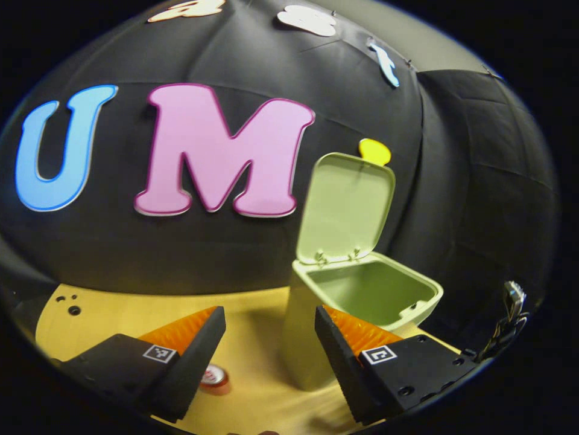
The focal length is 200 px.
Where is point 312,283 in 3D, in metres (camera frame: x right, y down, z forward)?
(0.031, 0.097, 0.244)

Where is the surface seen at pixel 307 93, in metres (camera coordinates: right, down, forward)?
(0.050, -0.346, 0.391)

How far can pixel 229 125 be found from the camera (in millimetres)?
344

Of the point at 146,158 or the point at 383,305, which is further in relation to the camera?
the point at 383,305

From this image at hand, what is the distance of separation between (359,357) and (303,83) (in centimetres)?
55.1

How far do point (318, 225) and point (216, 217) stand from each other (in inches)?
8.94

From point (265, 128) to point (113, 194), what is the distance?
0.360 m

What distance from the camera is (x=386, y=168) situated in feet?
1.040

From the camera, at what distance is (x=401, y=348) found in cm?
6.3

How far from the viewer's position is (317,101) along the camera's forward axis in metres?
0.410

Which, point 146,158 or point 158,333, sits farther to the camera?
point 146,158

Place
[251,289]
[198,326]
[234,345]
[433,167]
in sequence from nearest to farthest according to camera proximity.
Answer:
[198,326], [234,345], [251,289], [433,167]

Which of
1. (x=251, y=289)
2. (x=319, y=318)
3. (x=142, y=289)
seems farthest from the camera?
(x=251, y=289)

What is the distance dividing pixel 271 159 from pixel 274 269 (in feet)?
1.127

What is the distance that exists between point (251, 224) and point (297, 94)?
37.7 centimetres

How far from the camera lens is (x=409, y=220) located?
70.7 centimetres

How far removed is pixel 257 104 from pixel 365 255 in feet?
1.402

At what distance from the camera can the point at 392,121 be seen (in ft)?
1.744

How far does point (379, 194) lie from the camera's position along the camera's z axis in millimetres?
338

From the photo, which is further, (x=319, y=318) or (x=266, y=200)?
(x=266, y=200)

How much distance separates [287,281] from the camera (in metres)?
0.597

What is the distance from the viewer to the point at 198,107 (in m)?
0.298

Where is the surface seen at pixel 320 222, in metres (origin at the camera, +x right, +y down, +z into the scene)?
(0.048, 0.009, 0.303)
